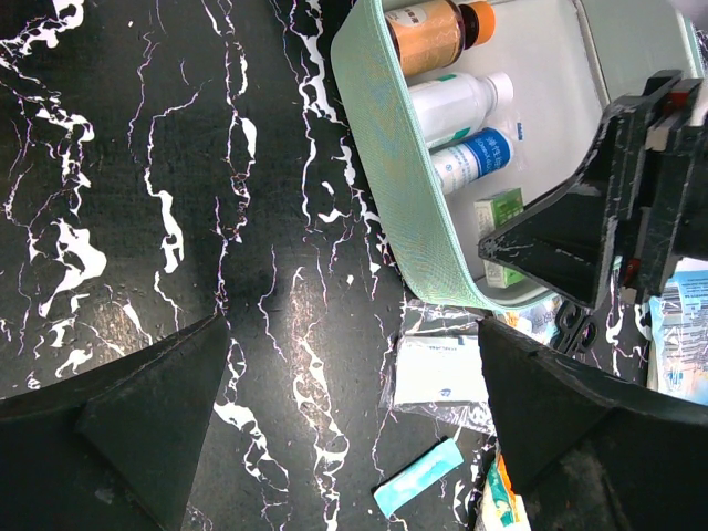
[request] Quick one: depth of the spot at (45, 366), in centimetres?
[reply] 25.3 cm, roughly.
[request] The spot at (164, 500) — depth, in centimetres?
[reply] Roughly 10.1 cm from the viewpoint.
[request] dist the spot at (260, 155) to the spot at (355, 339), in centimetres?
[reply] They're about 14.7 cm apart.
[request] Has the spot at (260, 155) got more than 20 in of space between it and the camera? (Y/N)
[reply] N
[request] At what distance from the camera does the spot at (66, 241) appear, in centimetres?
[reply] Depth: 25.7 cm.
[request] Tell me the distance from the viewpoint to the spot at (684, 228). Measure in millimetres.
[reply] It's 184 mm away.
